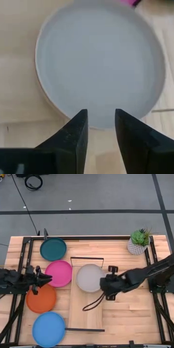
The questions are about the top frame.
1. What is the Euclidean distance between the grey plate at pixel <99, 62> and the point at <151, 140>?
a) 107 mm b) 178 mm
b)
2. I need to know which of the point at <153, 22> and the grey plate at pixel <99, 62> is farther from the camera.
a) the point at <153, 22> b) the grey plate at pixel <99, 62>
a)
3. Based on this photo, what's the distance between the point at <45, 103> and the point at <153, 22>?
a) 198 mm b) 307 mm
b)
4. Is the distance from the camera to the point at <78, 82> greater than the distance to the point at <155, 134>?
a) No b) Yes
b)
